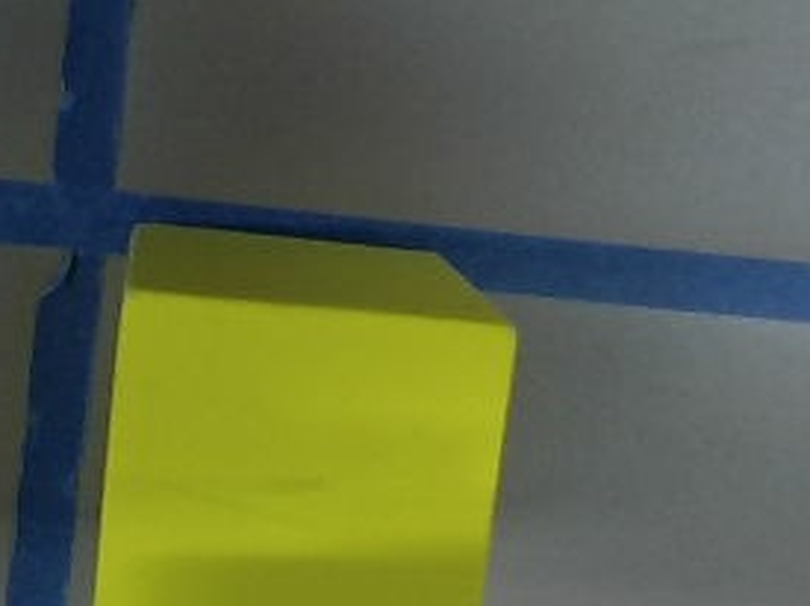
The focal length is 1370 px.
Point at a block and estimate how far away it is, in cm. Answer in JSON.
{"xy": [307, 460], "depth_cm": 17.3}
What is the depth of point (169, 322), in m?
0.170
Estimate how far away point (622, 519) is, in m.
0.231
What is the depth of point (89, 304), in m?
0.220
